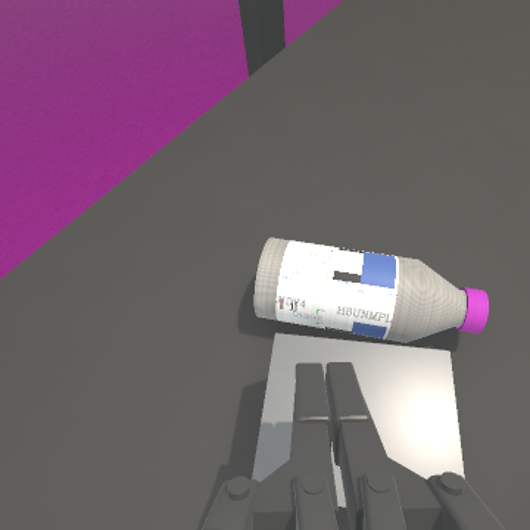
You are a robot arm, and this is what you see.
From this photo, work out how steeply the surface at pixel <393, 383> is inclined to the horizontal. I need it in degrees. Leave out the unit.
0
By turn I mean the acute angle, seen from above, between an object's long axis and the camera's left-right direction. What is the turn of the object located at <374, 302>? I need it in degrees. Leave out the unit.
14
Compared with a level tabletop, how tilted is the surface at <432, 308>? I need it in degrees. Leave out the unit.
45
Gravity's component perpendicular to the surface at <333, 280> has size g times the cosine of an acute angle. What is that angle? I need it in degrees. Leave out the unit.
20
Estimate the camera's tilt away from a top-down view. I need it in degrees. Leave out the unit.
33
